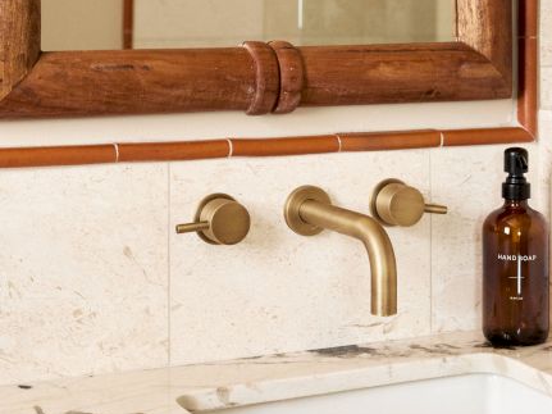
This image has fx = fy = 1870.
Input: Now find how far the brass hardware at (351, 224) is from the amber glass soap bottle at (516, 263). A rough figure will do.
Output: 22 centimetres
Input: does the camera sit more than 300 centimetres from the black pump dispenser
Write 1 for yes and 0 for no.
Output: 0
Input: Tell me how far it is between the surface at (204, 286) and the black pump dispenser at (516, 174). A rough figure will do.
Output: 35 centimetres
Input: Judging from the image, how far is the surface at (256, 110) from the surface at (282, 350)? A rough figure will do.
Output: 26 centimetres
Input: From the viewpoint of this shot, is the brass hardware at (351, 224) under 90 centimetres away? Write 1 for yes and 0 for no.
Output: 0
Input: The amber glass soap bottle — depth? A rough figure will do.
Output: 200 centimetres
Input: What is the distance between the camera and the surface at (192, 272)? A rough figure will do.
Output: 195 centimetres
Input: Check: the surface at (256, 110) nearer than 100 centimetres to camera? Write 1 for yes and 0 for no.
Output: 0
